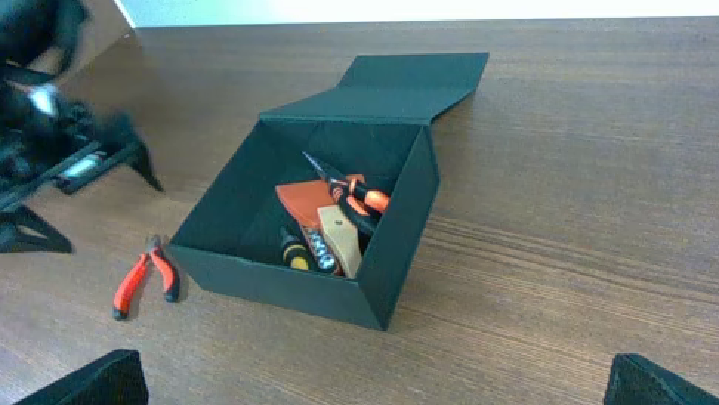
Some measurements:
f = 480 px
Prompt: Which is closest to the camera between the spot at x=275, y=254 and the spot at x=536, y=299?
A) the spot at x=275, y=254 B) the spot at x=536, y=299
Response: B) the spot at x=536, y=299

Prompt: Measured from the camera, is the spot at x=404, y=133 farther than the spot at x=354, y=77?
A) No B) Yes
Response: A) No

Prompt: Between the spot at x=404, y=133 and the spot at x=275, y=254, how far is it?
A) 18.2 cm B) 33.2 cm
Response: A) 18.2 cm

Prompt: Range to the spot at x=104, y=68?
A) 28.1 cm B) 184.0 cm C) 98.4 cm D) 52.6 cm
Response: C) 98.4 cm

Prompt: Give the 3D distance separating the spot at x=354, y=77 and the spot at x=241, y=189.
A) 27.5 cm B) 14.0 cm
Response: A) 27.5 cm

